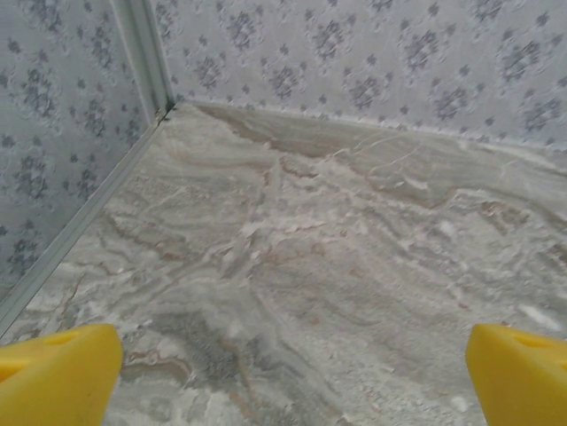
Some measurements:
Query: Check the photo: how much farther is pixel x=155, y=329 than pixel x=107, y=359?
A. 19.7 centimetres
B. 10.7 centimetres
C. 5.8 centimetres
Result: A
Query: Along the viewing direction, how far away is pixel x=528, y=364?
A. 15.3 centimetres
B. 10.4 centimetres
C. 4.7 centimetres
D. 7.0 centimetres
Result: D
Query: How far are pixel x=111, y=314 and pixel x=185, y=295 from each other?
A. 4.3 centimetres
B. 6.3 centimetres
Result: B
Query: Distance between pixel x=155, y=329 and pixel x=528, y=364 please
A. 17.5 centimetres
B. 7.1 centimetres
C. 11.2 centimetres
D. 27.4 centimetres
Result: D
